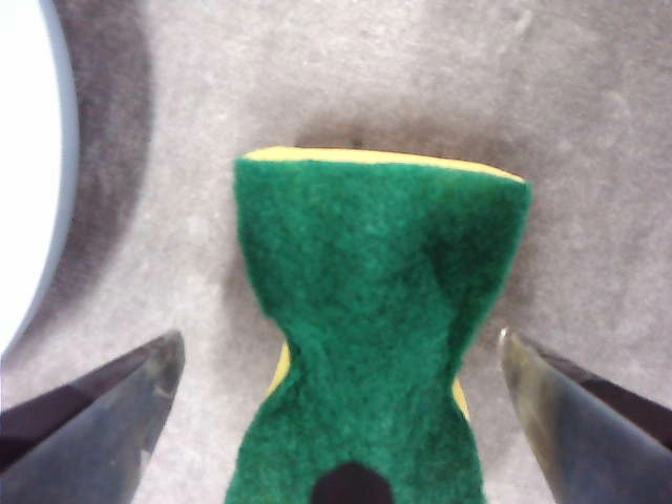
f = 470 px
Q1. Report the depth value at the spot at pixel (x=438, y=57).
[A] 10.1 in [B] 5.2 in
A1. [B] 5.2 in

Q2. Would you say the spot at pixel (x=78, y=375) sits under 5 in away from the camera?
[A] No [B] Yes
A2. [A] No

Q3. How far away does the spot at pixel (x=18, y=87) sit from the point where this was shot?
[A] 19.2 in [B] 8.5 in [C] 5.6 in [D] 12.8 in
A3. [C] 5.6 in

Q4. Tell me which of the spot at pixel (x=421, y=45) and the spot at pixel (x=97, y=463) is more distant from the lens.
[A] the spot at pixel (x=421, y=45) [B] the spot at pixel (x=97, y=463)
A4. [A] the spot at pixel (x=421, y=45)

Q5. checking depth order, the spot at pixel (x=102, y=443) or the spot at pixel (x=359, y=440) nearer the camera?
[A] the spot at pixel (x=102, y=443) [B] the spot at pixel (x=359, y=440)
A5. [A] the spot at pixel (x=102, y=443)

